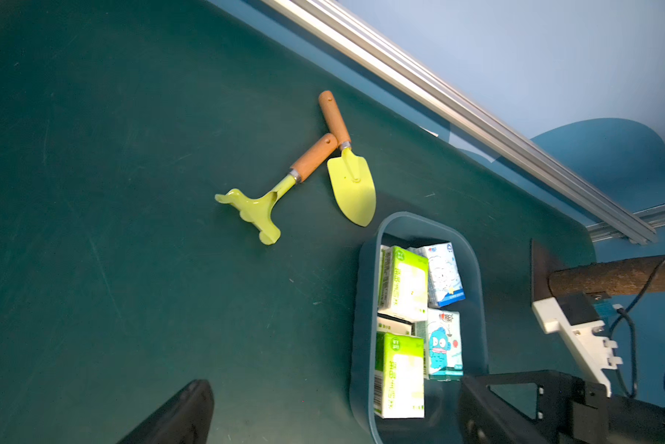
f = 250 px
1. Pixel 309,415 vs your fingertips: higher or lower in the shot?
lower
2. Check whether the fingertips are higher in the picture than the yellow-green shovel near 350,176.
no
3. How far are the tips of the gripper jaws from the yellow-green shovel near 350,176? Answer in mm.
269 mm
